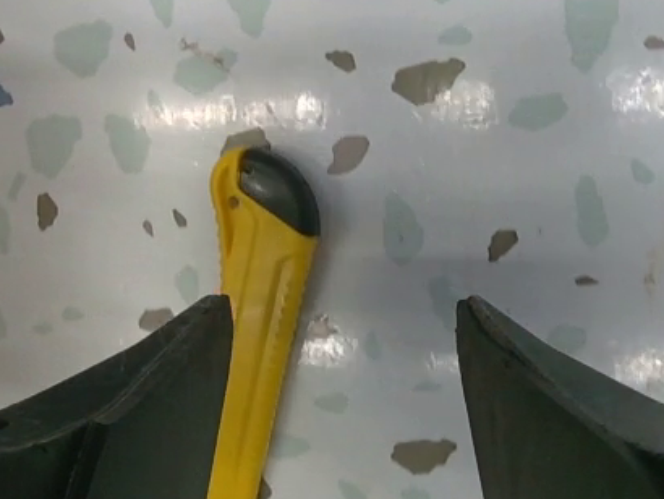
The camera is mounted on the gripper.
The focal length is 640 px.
Input: What distance separates the point at (360, 216) from the point at (593, 423)? [cm] A rough figure will do.
Output: About 11 cm
Input: From this vantage point, how far off is the point at (360, 216)? [cm] A rough figure will do.
Output: About 18 cm
Input: What's the camera depth reading for the point at (481, 180)? [cm] A rough figure will do.
Output: About 17 cm
Input: Distance from camera: which is greater, the point at (447, 344) or the point at (515, 366)?
Output: The point at (447, 344)
Input: Which one is more distant from the lens: the point at (593, 423) or the point at (183, 17)?
Output: The point at (183, 17)
Input: What's the z-distance of the point at (242, 230) from the camera? [cm] A rough figure will do.
Output: About 18 cm
Input: Estimate the true distance between the point at (447, 344) and the point at (515, 366). [cm] A rough figure will do.
Output: About 8 cm
